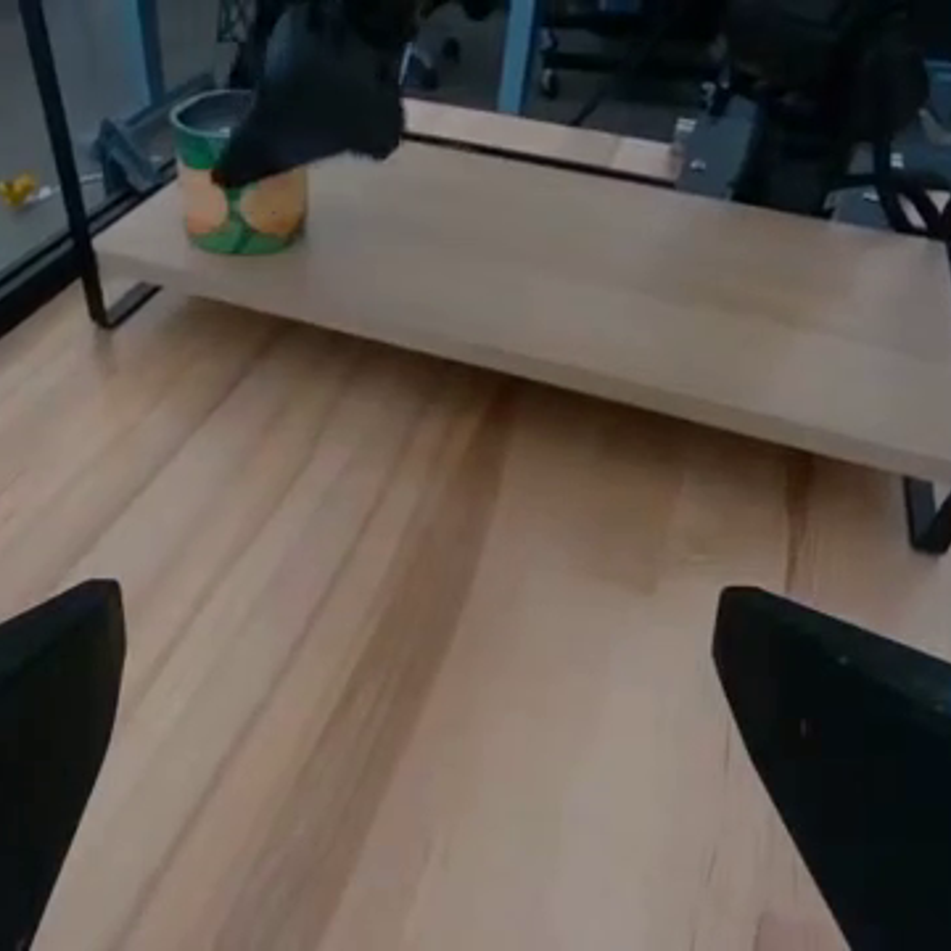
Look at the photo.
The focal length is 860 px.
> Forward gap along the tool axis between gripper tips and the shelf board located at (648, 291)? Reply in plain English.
The forward distance from the fingertips along the gripper's axis to the shelf board located at (648, 291) is 313 millimetres.
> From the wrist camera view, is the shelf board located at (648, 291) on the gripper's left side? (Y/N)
N.
